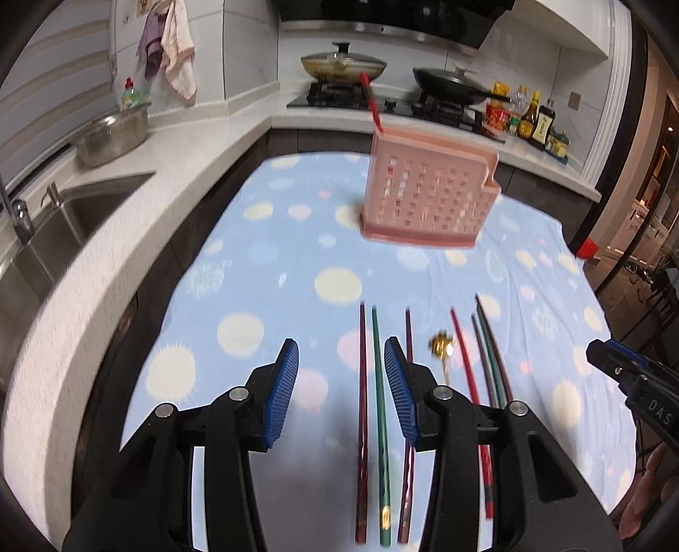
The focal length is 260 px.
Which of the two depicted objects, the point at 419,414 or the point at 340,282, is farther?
the point at 340,282

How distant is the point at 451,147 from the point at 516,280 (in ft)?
0.708

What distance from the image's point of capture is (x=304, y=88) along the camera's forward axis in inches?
39.39

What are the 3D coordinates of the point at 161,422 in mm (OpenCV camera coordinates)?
(-55, 46, 57)

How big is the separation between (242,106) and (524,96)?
4.206 ft

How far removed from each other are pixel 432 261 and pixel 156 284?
370 millimetres

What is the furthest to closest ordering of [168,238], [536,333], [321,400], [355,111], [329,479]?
[355,111]
[168,238]
[536,333]
[321,400]
[329,479]

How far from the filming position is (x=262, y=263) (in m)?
0.307

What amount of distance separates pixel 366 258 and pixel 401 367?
9.49 inches

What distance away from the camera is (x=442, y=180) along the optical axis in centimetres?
28.3

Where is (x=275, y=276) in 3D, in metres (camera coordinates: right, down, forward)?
(-0.075, 0.001, 0.296)

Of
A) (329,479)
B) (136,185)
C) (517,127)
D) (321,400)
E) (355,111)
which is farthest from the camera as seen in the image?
(517,127)

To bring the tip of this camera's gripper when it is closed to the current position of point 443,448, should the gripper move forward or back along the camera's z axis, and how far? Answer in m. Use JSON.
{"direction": "back", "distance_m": 0.077}

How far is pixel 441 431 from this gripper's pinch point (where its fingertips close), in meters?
0.075

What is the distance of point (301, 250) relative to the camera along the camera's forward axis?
0.327m

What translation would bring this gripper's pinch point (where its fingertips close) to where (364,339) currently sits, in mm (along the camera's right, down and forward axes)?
(24, 28, 120)

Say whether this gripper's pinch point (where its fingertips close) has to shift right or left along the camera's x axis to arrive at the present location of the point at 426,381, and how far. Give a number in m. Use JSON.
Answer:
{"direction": "right", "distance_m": 0.031}

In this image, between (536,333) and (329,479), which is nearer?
(329,479)

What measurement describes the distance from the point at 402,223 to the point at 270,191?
228 mm

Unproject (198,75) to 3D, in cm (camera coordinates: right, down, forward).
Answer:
(-41.4, -58.5, 50.9)

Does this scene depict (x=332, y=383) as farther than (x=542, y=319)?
No

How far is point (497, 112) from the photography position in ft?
2.800

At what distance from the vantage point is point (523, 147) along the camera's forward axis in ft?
2.493

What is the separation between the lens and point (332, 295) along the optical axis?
28.4 centimetres

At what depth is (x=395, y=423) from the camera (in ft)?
0.641

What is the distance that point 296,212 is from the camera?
0.376m

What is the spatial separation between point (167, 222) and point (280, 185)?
0.207 meters
